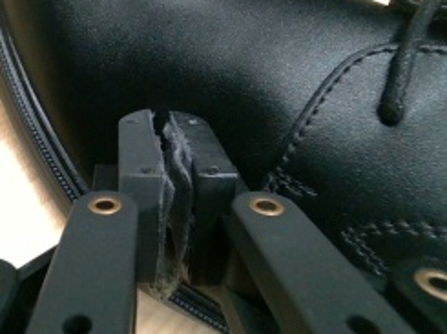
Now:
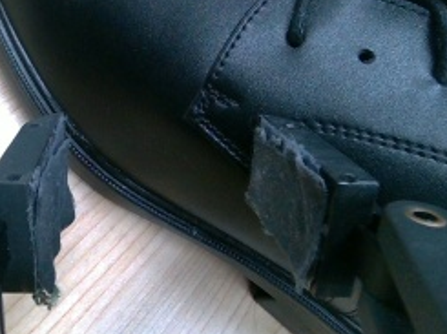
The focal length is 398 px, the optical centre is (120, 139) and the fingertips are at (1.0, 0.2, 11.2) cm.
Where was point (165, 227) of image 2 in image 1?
[205, 328]
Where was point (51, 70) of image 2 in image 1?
[78, 143]
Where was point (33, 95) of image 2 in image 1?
[56, 170]
